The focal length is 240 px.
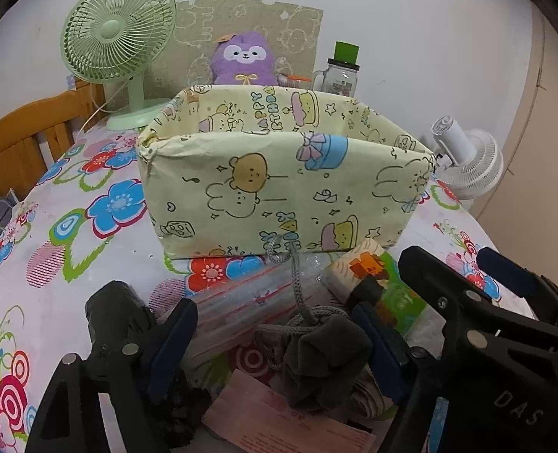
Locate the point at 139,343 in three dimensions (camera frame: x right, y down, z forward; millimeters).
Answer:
(-52, 43, 69)

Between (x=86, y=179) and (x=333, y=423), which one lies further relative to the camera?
(x=86, y=179)

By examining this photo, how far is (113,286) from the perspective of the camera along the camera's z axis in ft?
0.400

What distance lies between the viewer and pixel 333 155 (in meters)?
0.122

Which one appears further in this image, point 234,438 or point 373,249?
point 373,249

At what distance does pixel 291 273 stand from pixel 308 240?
3.2 centimetres

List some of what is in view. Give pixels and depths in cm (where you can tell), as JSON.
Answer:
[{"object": "purple plush", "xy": [243, 60], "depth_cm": 39.4}, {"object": "clear packet", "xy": [240, 308]}, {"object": "green fan", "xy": [118, 45]}, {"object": "yellow cartoon-print box", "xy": [282, 186], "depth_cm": 13.0}, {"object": "pink paper", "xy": [289, 427], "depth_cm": 8.7}, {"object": "grey drawstring pouch", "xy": [320, 357], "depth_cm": 8.6}]

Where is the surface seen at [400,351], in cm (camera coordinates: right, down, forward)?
(4.4, 4.4, 6.8)

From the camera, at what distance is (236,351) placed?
0.126 meters

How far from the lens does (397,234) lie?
0.185 meters

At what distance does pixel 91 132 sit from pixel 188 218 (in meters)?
0.468

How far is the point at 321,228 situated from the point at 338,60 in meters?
0.443

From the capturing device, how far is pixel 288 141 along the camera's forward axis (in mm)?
112

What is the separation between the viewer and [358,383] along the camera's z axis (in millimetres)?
107

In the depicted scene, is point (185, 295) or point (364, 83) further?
point (364, 83)

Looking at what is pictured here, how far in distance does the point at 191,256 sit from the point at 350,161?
0.410 ft

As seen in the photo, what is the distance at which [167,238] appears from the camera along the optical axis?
146mm

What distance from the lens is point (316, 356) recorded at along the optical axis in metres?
0.086
